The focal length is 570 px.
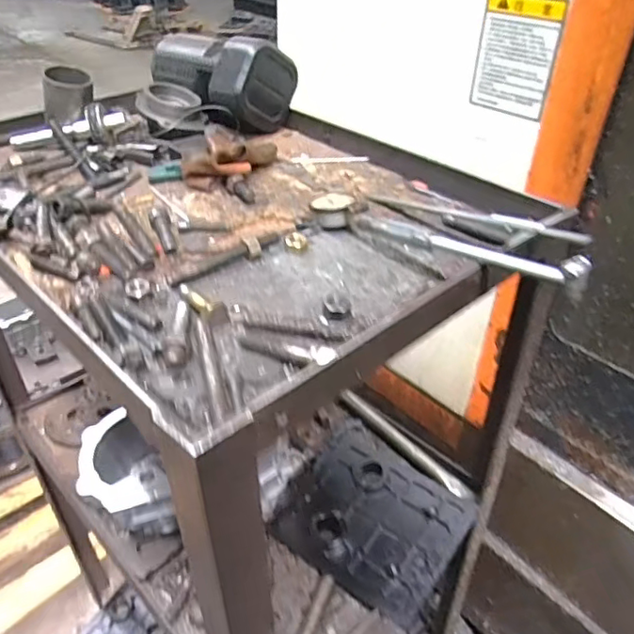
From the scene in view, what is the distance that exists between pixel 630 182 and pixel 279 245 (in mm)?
477

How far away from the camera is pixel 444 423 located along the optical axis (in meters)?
1.080

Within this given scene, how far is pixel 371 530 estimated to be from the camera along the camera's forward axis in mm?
833

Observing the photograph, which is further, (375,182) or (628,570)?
(628,570)

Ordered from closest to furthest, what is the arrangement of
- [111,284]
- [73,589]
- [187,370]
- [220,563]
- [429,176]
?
[220,563]
[187,370]
[111,284]
[429,176]
[73,589]

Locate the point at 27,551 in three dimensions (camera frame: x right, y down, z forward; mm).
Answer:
(-702, 570, 1386)

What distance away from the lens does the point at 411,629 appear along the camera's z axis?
4.290 feet

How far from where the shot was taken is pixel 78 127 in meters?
0.802

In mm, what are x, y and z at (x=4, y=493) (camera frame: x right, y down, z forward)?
(-800, 451, 1461)

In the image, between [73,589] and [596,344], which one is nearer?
[596,344]

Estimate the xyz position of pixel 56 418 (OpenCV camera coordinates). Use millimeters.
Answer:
(-458, 178, 1006)

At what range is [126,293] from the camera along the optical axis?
0.542 m

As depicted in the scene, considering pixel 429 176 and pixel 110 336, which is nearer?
pixel 110 336

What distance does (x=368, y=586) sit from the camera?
777 mm

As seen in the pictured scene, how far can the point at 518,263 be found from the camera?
1.637ft

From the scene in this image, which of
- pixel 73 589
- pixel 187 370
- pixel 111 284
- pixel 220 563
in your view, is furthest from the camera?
pixel 73 589

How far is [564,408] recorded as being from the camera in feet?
3.098

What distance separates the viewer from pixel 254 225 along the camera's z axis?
66.2 centimetres

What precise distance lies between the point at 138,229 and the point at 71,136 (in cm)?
26.4

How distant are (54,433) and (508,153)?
2.851 ft

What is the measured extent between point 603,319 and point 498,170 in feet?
0.882

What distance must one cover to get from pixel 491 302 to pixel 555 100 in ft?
1.027

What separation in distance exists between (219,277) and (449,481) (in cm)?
56.6
